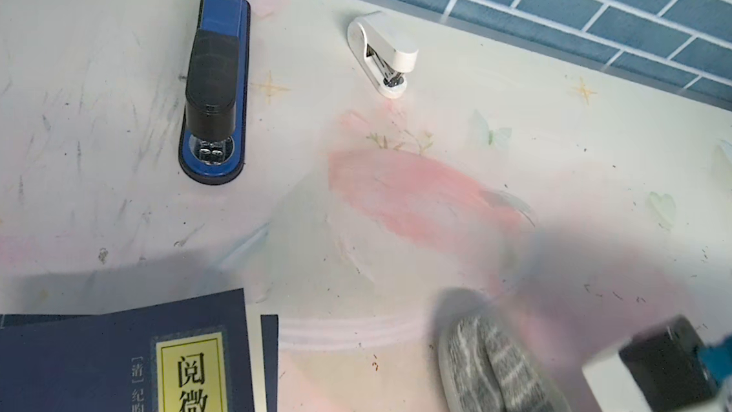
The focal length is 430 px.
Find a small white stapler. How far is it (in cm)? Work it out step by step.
Position in the image: (384, 49)
Opposite edges: (362, 67), (407, 36)
Size in pixels = sqrt((407 - 362)^2 + (67 - 36)^2) = 55 px
Physical size ≈ 4.5 cm
Distance from the camera = focal length * physical size / size in pixels = 430 * 4.5 / 55 = 35.2 cm
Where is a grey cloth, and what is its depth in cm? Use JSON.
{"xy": [509, 410], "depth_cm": 27.7}
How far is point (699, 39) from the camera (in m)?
0.49
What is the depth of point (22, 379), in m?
0.18
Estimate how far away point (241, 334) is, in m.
0.18
